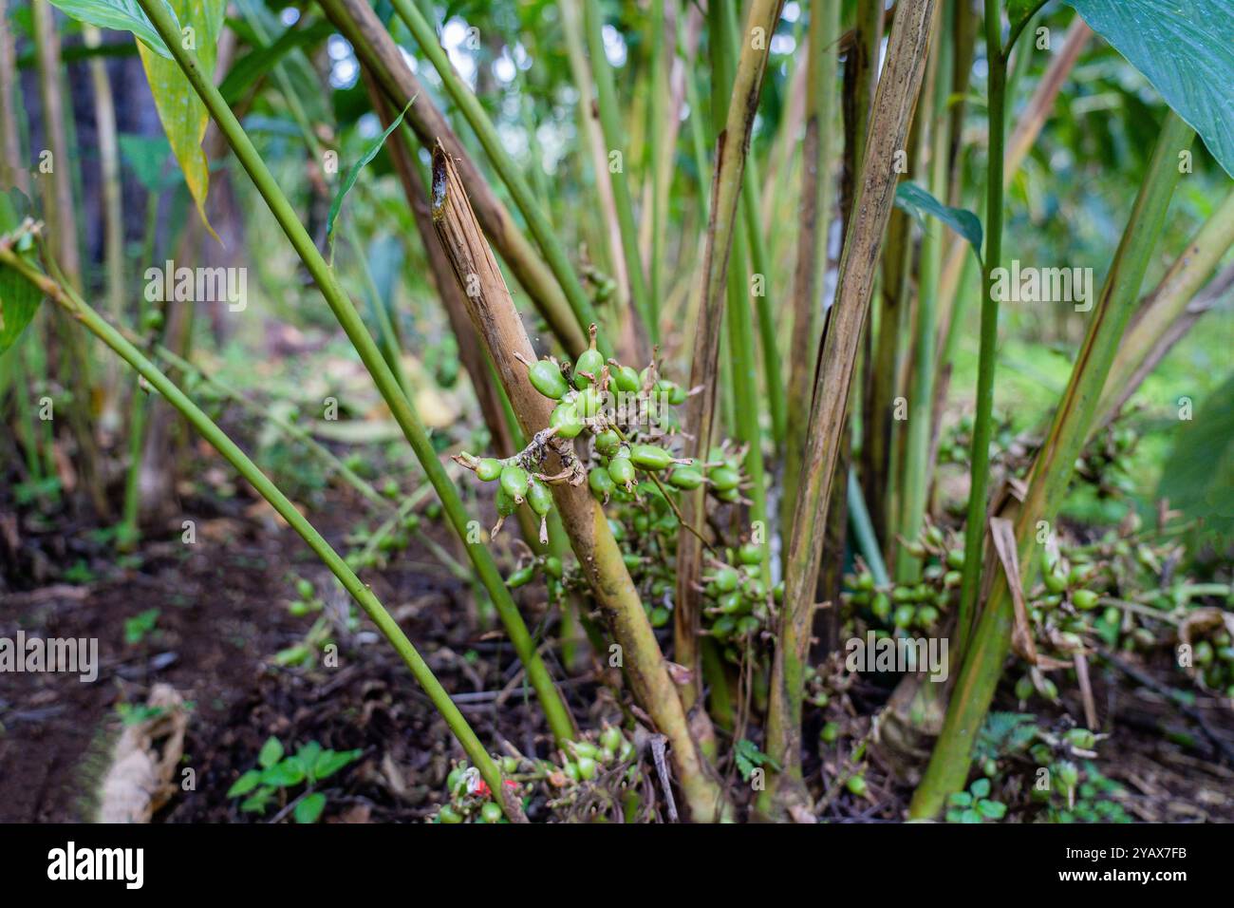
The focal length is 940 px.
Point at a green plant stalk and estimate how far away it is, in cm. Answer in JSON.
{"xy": [1052, 472], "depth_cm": 49.4}
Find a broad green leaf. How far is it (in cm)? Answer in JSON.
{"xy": [358, 168], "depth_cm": 36.8}
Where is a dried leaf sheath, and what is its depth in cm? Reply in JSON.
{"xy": [566, 494], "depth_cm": 41.6}
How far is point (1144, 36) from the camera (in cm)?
37.7
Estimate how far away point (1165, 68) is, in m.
0.37
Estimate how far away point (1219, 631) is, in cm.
59.1
